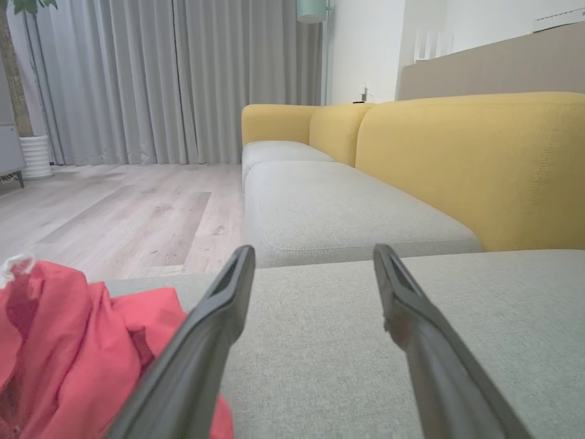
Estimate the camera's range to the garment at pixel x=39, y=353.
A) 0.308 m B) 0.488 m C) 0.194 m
C)
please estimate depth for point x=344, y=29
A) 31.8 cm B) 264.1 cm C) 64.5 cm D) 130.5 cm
B)
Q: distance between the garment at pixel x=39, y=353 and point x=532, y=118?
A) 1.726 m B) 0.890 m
B)
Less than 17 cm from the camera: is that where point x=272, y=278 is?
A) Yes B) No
B)
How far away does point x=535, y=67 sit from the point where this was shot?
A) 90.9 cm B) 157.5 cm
A)
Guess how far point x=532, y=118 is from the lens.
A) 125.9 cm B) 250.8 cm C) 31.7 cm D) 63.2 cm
D)
